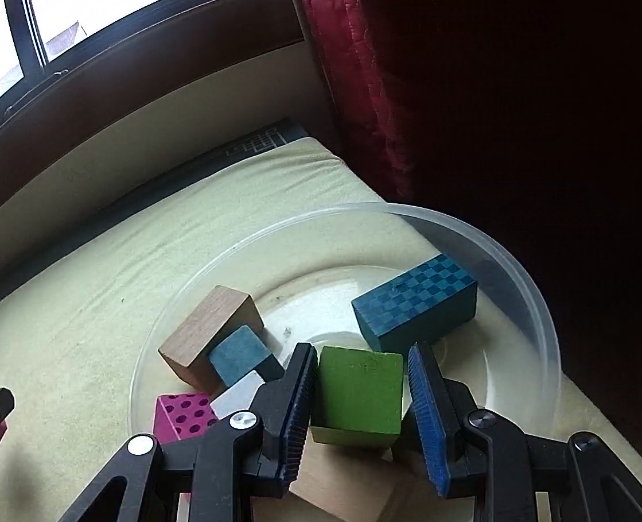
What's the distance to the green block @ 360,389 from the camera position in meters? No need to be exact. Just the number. 0.10
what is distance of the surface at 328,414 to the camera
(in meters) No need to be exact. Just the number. 0.10
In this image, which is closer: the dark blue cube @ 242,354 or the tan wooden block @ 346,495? tan wooden block
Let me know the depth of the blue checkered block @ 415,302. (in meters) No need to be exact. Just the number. 0.17
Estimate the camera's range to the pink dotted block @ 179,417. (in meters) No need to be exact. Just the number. 0.15
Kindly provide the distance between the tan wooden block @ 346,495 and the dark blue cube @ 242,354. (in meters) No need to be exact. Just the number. 0.09
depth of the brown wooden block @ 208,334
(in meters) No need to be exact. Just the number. 0.19
